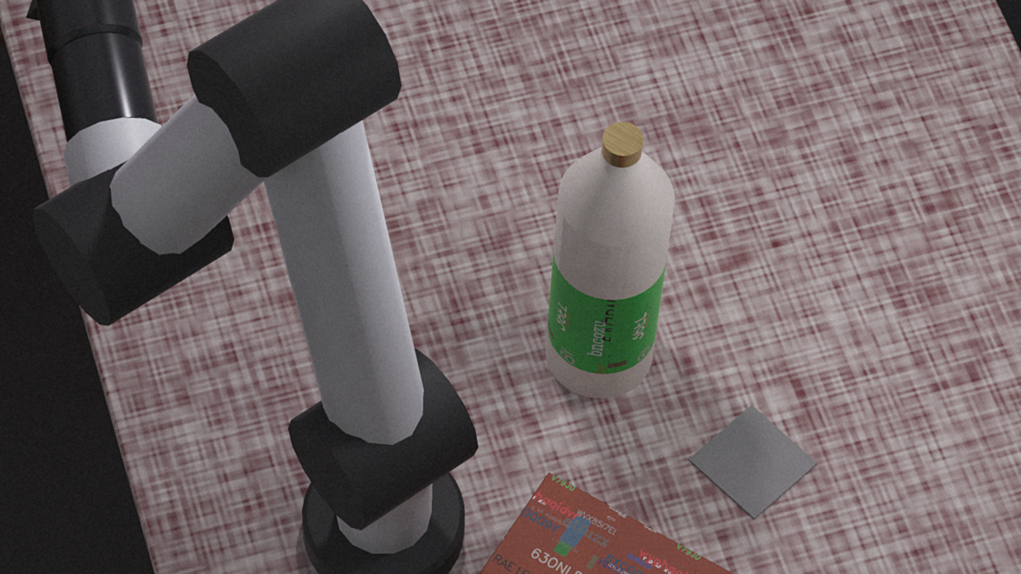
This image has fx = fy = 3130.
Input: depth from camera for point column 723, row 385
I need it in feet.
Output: 8.4 ft
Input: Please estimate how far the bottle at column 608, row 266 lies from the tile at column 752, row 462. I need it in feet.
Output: 0.8 ft
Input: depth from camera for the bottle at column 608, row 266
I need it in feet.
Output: 7.8 ft
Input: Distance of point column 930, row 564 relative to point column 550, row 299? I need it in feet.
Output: 1.2 ft
